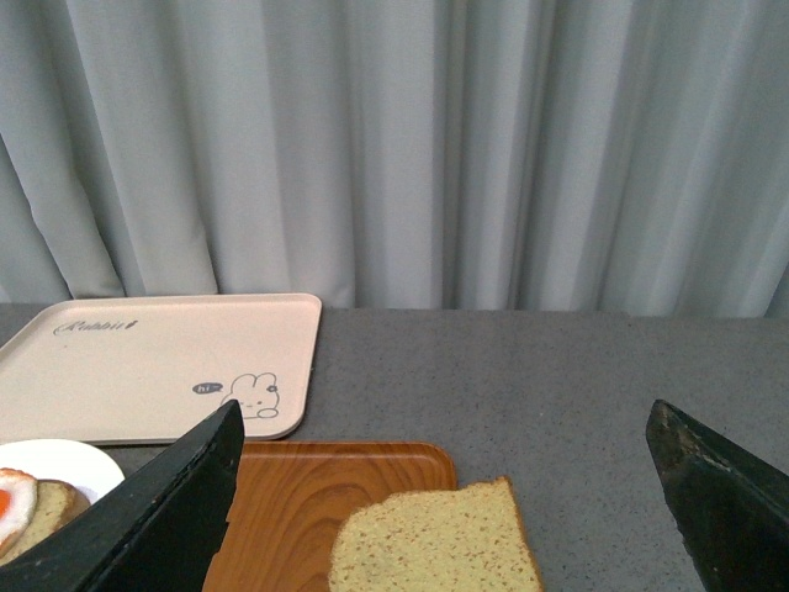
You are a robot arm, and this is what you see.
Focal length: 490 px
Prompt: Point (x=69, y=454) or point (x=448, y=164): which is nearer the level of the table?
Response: point (x=69, y=454)

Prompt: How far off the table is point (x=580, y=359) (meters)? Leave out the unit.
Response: 0.000

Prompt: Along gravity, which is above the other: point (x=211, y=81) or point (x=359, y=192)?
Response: point (x=211, y=81)

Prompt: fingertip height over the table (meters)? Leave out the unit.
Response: 0.283

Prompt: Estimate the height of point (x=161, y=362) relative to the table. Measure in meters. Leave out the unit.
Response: 0.000

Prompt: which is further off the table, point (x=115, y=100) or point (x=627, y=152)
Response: point (x=115, y=100)

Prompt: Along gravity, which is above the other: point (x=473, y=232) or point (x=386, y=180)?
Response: point (x=386, y=180)

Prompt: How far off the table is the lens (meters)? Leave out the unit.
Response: 0.352

